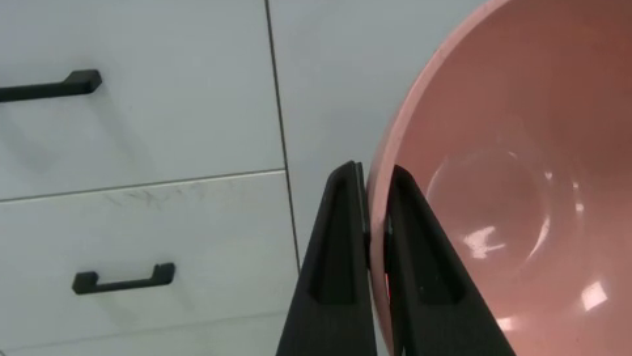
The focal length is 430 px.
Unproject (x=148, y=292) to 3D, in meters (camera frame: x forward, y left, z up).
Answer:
(0.502, 0.192, -0.132)

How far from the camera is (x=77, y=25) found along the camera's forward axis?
33.4 centimetres

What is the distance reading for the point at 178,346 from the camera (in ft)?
1.859

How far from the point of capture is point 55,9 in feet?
1.071

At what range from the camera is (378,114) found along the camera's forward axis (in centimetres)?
40.0

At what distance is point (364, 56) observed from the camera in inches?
14.44

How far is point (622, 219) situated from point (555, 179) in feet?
0.093

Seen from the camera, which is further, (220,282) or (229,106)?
(220,282)

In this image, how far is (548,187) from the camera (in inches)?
6.55

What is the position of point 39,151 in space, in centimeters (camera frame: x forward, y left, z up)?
(39.0, 23.8, 2.3)

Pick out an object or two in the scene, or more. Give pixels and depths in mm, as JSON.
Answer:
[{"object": "pink bowl", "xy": [551, 185], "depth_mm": 166}]

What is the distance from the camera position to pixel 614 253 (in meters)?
0.158

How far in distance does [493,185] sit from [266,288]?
39.8 centimetres

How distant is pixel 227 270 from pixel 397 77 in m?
0.282

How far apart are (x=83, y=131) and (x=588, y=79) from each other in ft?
1.234

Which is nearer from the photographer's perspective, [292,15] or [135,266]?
[292,15]

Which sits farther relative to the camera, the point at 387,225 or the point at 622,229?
the point at 622,229

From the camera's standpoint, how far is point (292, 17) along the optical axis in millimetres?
342
